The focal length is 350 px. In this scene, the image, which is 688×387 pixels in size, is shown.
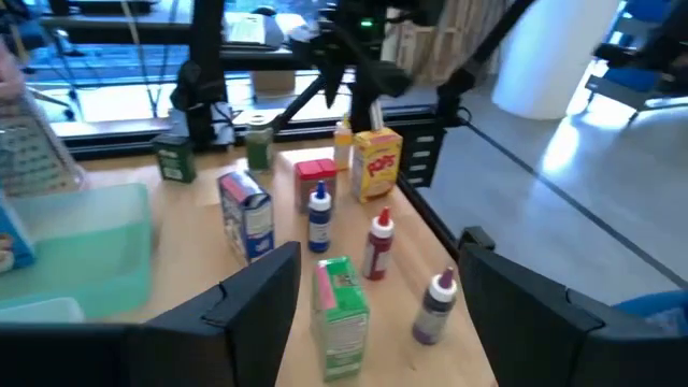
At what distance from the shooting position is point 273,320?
3.16 inches

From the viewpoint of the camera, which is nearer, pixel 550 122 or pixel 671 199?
pixel 671 199

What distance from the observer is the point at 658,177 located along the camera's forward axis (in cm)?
258.0

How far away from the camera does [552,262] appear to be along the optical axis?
5.802ft

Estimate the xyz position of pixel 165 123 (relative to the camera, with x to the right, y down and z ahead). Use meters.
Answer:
(-0.418, -0.170, 0.793)

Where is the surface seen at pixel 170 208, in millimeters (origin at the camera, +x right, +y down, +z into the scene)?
(-297, 19, 581)

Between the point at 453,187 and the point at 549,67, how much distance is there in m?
1.685

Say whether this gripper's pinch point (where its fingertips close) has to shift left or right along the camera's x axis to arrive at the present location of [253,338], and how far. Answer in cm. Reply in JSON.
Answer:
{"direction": "left", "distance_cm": 2.9}

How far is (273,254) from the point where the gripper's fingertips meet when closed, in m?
0.034

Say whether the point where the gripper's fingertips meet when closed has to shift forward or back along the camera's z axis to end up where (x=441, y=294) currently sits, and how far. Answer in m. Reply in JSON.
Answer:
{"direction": "forward", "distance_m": 0.262}

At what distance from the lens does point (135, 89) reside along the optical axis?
115.08 inches

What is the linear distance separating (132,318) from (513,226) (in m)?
1.976

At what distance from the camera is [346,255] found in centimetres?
53.1

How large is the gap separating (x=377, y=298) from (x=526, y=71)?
3.308 metres

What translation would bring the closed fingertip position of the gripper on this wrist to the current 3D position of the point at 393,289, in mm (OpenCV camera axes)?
(55, 111, 377)

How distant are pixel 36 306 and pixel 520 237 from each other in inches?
79.28

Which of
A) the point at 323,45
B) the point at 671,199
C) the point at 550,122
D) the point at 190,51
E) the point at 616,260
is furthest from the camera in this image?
the point at 550,122

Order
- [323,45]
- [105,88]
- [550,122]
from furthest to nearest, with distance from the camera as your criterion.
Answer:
[550,122], [105,88], [323,45]

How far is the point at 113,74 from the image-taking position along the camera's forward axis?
2.984 metres

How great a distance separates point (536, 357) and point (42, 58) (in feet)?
9.894

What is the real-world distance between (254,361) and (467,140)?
2.950 m

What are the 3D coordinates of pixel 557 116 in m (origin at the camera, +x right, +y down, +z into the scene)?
(2.007, -0.768, 3.298)

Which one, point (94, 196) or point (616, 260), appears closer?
point (94, 196)

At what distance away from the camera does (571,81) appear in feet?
10.015

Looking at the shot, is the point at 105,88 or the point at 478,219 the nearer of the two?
the point at 478,219

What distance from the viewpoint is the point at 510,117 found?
10.694 ft

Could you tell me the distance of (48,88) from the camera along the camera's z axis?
2634 millimetres
